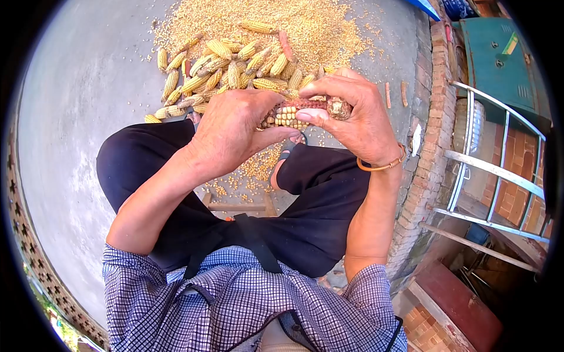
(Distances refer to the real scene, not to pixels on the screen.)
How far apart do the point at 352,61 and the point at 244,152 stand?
759 mm

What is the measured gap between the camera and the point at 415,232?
37.70 inches

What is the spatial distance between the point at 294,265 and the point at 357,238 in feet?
0.50

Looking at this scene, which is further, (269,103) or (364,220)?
(364,220)

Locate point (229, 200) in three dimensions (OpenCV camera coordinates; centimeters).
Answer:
(-22.6, 11.0, 74.1)

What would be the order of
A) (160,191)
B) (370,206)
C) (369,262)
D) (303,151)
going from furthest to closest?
(303,151) > (369,262) > (370,206) > (160,191)

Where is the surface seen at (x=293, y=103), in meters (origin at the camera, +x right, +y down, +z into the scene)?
(0.013, -0.085, 0.207)

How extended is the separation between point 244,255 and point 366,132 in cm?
29.7

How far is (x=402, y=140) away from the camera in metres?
0.83

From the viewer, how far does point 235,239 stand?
0.35 m

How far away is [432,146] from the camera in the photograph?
0.80 metres

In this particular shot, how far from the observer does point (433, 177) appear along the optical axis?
2.741ft

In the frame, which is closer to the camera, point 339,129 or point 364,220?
point 339,129

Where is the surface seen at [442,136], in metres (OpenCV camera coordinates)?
(0.995, -0.237, 0.774)

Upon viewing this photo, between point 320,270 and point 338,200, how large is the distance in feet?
0.58

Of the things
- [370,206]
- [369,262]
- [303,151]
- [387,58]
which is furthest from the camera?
[387,58]

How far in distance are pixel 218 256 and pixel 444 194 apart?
1.45 m

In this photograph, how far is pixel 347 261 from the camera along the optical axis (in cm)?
31.7

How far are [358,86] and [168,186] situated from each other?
226 mm

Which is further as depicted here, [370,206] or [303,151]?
[303,151]

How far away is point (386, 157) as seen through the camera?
0.596ft

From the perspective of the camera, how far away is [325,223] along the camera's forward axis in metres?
0.35

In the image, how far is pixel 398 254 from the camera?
1001mm
